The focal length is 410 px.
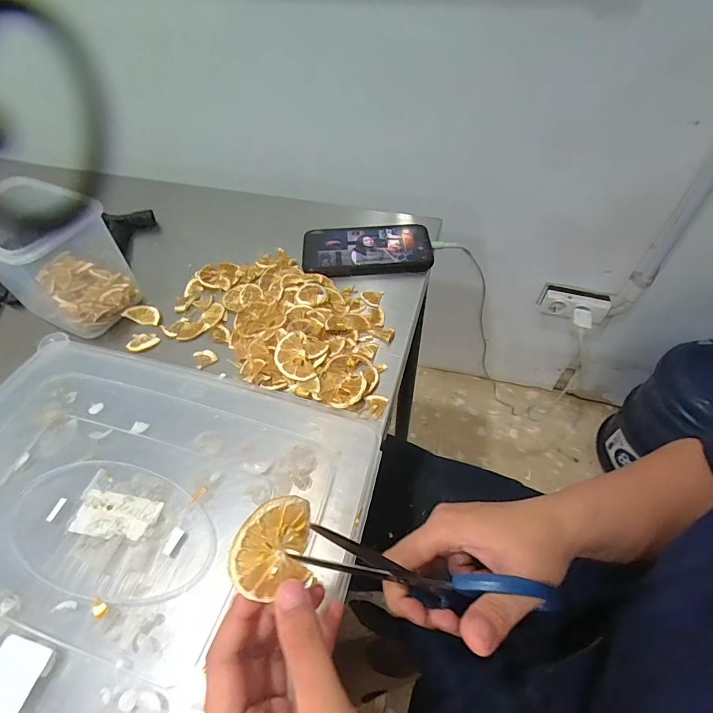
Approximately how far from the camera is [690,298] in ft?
3.022

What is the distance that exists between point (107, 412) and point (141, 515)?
106 mm

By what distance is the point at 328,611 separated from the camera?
9.05 inches

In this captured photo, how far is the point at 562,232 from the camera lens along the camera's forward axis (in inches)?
34.83

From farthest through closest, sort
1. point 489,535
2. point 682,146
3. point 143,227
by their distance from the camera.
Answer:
point 682,146
point 143,227
point 489,535

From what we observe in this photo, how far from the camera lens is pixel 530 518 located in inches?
10.72

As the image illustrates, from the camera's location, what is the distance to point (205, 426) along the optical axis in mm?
356

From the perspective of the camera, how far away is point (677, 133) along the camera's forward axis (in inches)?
27.12

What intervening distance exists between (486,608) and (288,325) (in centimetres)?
29.0

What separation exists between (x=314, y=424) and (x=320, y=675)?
193 mm

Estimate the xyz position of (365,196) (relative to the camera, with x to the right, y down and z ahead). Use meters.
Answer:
(0.024, -0.416, 1.077)

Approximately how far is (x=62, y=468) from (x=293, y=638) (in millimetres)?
260

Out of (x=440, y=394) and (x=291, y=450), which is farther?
(x=440, y=394)

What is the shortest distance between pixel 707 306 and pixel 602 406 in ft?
1.189

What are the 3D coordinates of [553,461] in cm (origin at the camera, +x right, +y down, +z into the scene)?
(51.7, 27.7, 108.7)

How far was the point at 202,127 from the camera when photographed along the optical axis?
3.304 ft

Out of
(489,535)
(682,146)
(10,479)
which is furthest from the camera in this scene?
(682,146)

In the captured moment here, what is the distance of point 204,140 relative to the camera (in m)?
1.031

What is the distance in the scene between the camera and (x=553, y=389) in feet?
3.996

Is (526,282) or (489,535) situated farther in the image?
(526,282)

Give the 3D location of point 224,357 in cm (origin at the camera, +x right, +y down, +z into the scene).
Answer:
(-13.0, 0.1, 41.0)

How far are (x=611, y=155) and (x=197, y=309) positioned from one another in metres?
0.745

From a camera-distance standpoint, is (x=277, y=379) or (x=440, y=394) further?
(x=440, y=394)
